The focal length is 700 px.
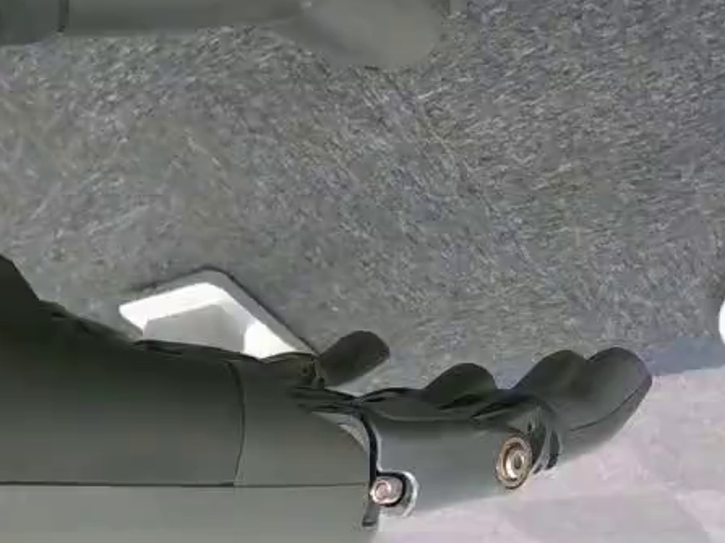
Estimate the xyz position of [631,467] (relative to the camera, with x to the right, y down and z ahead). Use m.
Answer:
(0.522, 0.382, 1.316)

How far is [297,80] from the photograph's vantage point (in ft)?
2.92

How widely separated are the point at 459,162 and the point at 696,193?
0.30 metres

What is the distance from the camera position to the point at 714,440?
1173 mm

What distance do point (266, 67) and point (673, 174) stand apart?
52.0 centimetres

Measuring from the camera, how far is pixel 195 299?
1.30 metres

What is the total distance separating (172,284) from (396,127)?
1.982 ft

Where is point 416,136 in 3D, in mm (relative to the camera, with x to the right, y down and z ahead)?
(70, -173, 899)

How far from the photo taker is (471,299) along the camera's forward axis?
110.3 centimetres

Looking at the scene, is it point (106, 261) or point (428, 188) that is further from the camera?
point (106, 261)

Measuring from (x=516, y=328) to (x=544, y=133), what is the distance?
0.39 metres

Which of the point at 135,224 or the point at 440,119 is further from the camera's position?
the point at 135,224

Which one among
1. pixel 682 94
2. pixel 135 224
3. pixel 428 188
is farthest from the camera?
pixel 135 224

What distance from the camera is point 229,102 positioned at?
0.96 metres

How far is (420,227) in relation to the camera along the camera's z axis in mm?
1019

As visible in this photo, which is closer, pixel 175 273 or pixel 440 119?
pixel 440 119

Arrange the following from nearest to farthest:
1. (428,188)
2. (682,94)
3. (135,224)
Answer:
(682,94) < (428,188) < (135,224)

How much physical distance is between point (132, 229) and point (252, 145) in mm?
355

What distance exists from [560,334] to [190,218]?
622mm

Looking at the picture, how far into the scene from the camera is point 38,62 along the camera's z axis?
39.80 inches

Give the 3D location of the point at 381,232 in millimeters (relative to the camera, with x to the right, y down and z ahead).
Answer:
(31, -58, 1053)

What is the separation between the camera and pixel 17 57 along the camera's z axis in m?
1.01

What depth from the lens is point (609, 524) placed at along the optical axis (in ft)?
4.97
